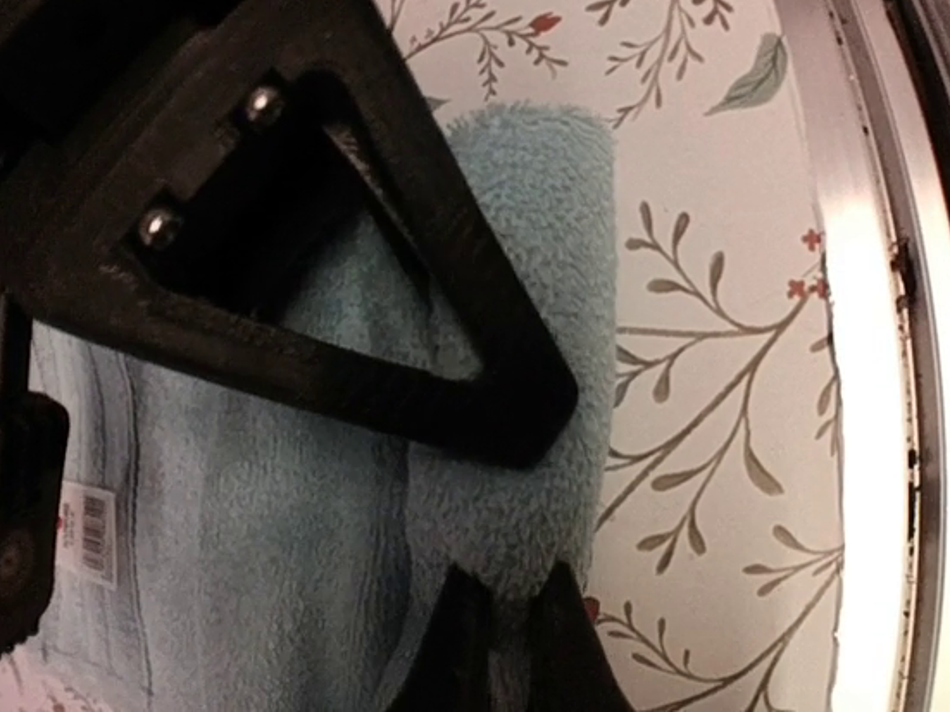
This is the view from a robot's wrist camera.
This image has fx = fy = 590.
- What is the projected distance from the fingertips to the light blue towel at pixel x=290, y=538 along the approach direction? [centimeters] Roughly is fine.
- Roughly 1 centimetre.
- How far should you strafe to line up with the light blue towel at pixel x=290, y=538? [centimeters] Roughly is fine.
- Maybe 4 centimetres to the left.
